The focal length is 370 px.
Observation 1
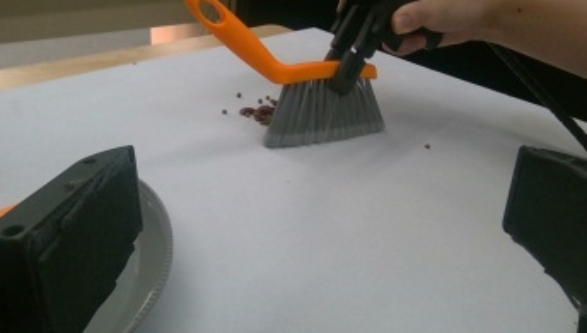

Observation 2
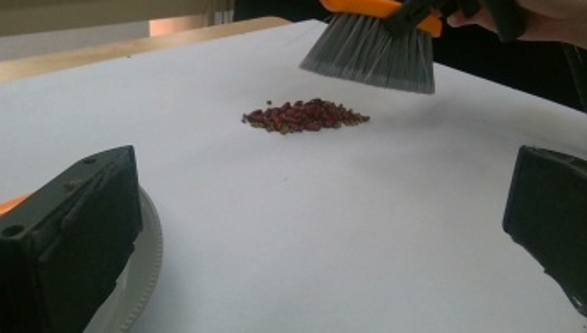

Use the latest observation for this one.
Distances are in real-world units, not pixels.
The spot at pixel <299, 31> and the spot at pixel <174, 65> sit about 10.8 inches from each other.
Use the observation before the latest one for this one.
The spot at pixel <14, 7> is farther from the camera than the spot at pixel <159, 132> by 35.5 inches.
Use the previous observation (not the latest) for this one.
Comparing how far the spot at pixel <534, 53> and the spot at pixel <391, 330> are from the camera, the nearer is the spot at pixel <391, 330>.
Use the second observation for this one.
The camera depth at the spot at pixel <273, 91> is 16.9 inches.
